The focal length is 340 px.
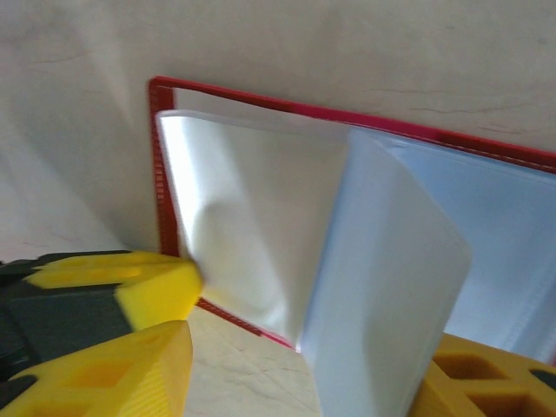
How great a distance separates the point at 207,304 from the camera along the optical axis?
0.17 meters

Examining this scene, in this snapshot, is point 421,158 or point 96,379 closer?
point 96,379

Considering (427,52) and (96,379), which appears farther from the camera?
(427,52)

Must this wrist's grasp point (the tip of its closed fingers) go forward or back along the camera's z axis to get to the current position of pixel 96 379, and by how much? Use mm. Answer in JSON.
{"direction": "back", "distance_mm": 20}

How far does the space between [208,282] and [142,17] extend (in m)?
0.11

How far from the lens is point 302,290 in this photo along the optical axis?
133 millimetres

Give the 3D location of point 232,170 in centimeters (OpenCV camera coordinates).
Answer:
(-1.5, -1.4, 12.7)

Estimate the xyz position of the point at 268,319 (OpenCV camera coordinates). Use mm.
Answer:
(-3, 47, 146)

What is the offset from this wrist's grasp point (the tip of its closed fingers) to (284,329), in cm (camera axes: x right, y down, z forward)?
(0.3, 1.6, 5.3)

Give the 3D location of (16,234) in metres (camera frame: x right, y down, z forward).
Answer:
(-0.170, 0.016, 0.223)

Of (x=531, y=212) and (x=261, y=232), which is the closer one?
(x=531, y=212)

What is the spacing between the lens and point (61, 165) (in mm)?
177

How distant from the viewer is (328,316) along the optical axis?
12.1 centimetres

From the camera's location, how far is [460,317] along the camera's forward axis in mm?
106

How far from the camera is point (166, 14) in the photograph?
4.77 inches

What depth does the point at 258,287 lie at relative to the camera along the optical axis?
0.14 metres

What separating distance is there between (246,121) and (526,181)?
86mm

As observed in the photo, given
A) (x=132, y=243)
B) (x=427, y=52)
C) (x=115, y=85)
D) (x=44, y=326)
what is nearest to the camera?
(x=427, y=52)

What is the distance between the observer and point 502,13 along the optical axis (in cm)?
8.4

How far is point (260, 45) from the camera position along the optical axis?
0.11 m

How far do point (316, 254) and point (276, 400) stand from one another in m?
0.10

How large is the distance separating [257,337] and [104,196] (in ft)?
0.34

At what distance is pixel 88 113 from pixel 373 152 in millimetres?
130

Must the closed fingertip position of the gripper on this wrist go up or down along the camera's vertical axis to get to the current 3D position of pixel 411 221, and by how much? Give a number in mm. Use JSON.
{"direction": "up", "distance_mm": 32}

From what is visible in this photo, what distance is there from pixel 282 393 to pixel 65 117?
17.1 centimetres

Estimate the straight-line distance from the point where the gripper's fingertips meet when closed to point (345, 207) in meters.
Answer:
0.05

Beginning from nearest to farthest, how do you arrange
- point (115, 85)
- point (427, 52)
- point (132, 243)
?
1. point (427, 52)
2. point (115, 85)
3. point (132, 243)
